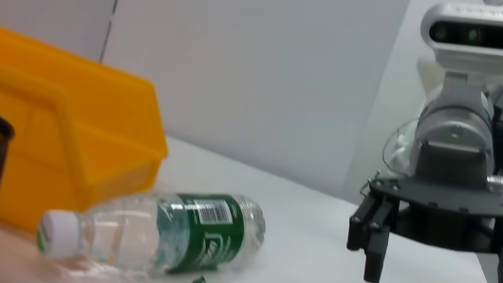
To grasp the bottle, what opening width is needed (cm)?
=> 6.1 centimeters
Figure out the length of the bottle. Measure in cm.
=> 17.9 centimeters
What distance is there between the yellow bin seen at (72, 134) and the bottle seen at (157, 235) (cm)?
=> 9.3 centimeters
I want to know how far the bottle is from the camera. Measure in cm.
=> 41.6 centimeters
